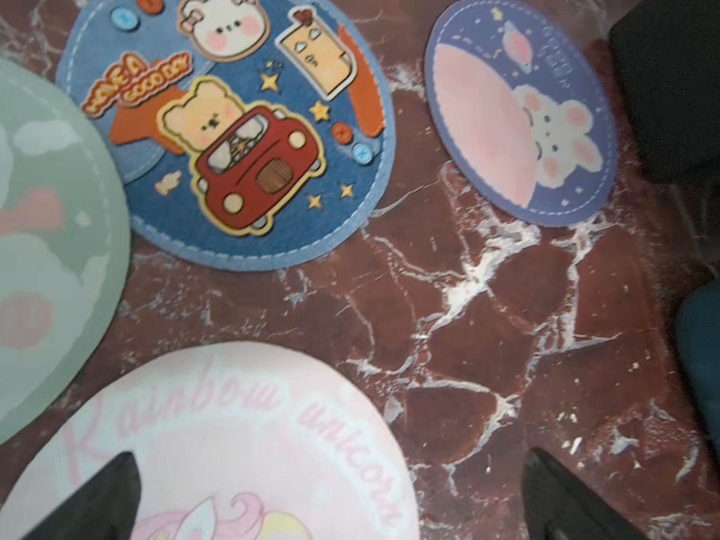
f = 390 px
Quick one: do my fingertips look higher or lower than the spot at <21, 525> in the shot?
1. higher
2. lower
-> 1.
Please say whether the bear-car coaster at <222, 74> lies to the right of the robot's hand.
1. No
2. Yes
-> 1.
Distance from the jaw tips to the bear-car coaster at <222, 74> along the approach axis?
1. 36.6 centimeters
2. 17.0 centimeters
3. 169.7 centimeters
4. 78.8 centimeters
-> 2.
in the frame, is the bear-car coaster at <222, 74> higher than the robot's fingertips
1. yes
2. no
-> 1.
